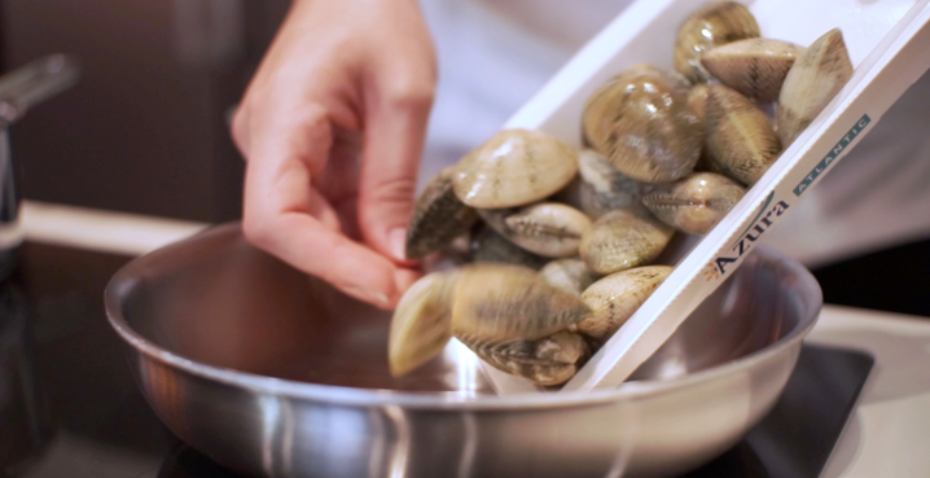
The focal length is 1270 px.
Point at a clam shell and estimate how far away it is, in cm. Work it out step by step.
Position in the image: (510, 305)
Edges: (452, 298), (589, 312)
Size in pixels = sqrt((589 - 452)^2 + (312 - 298)^2) = 138 px
Actual size ≈ 4.6 cm
Distance = focal length * actual size / size in pixels = 1270 * 4.6 / 138 = 42.3 cm
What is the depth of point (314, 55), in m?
0.58
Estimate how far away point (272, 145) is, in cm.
55.3
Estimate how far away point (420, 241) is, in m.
0.53
